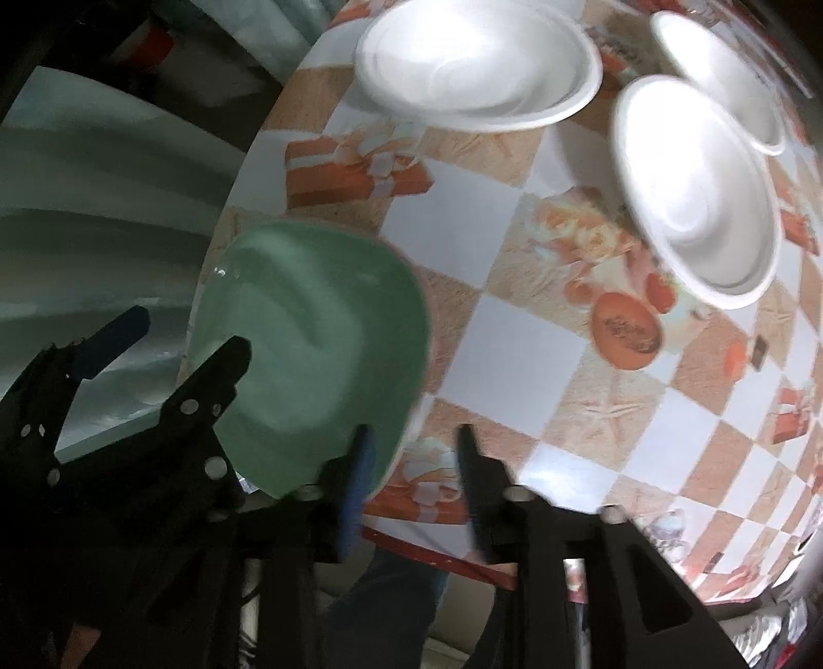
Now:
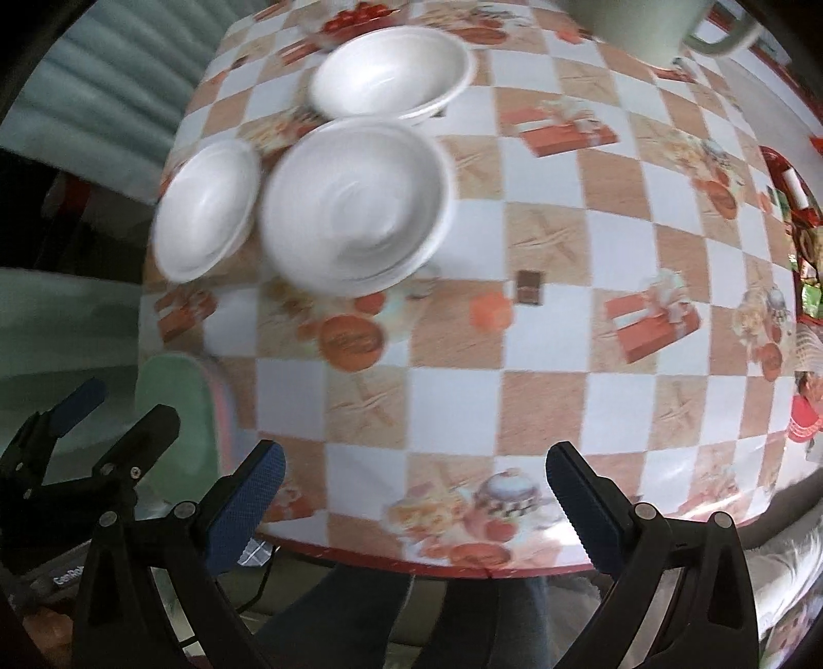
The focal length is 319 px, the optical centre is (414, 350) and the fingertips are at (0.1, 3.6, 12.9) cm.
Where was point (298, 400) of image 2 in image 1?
[529, 377]
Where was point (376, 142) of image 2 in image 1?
[725, 146]
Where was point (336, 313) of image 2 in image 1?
[625, 288]
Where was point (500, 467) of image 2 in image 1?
[674, 506]
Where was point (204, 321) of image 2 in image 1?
[392, 200]
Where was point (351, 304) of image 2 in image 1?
[643, 287]
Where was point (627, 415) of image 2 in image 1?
[753, 485]
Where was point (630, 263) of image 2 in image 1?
[801, 364]
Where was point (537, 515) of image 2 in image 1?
[668, 555]
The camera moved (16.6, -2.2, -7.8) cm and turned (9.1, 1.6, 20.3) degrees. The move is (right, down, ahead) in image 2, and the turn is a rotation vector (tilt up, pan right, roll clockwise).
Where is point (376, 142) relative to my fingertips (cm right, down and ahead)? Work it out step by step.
Match in image 1: (725, 146)
Lens distortion: too large to triangulate
Estimated depth ≈ 19.9 cm
Right of the camera ≈ -2.9 cm
Down from the camera ≈ -15.5 cm
Offset = (right, down, depth) - fingertips = (-2.9, -15.5, 19.9) - (0.1, 3.6, 12.9) = (-3.0, -19.1, 7.0) cm
Is that point where the fingertips would close? no
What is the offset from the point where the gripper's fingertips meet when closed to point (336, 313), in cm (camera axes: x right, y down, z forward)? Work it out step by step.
Match in image 1: (625, 288)
Lens distortion: too large to triangulate
Estimated depth ≈ 24.6 cm
Right of the camera ≈ -6.2 cm
Down from the camera ≈ -3.0 cm
Offset = (right, down, depth) - fingertips = (-6.2, -3.0, 24.6) - (0.1, 3.6, 12.9) = (-6.3, -6.6, 11.7) cm
Is that point where the fingertips would close? no
